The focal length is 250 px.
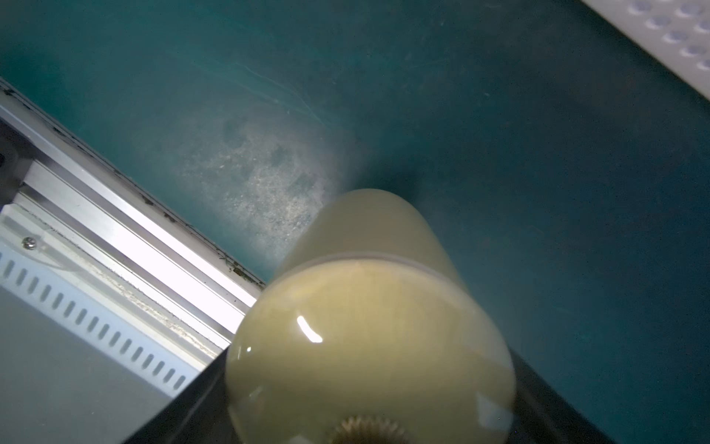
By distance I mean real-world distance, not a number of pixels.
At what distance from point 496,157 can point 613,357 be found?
21.5 cm

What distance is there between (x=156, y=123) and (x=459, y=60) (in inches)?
9.00

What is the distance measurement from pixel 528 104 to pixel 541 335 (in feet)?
0.618

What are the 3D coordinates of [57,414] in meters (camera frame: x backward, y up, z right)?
(-0.240, -0.181, -0.285)

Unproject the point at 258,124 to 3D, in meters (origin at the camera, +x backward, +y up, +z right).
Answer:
(-0.188, 0.062, -0.072)

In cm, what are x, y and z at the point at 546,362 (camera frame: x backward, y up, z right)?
(-23.2, -13.0, 17.9)

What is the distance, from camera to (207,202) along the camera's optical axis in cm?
20.0

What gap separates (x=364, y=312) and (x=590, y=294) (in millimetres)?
263

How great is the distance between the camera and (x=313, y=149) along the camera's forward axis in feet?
0.629

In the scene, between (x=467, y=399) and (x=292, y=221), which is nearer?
(x=467, y=399)

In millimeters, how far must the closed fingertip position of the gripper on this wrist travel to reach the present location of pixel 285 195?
134

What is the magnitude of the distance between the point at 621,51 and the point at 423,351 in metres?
0.253

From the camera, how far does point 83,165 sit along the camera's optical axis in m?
0.194

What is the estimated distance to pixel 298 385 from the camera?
0.060 metres

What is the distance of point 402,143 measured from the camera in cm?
19.1

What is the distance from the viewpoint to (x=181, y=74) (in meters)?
0.180

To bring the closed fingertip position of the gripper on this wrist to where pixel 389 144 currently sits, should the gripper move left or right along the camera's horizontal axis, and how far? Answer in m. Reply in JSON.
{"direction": "right", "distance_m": 0.026}

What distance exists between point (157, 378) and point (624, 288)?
0.427 meters

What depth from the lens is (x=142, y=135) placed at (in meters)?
0.189

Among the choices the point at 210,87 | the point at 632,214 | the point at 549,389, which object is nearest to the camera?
the point at 549,389

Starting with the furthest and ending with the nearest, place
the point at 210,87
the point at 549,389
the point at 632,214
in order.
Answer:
the point at 632,214 > the point at 210,87 > the point at 549,389

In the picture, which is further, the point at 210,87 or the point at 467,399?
the point at 210,87

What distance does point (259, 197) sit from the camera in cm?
20.0

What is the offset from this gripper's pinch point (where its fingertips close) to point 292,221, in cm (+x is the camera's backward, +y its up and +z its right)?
(-10.9, 4.4, -5.1)

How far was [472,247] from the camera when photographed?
20.9 cm

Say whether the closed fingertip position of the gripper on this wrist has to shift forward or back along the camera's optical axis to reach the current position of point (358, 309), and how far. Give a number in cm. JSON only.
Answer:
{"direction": "back", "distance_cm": 3.5}

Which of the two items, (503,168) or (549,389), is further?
(503,168)
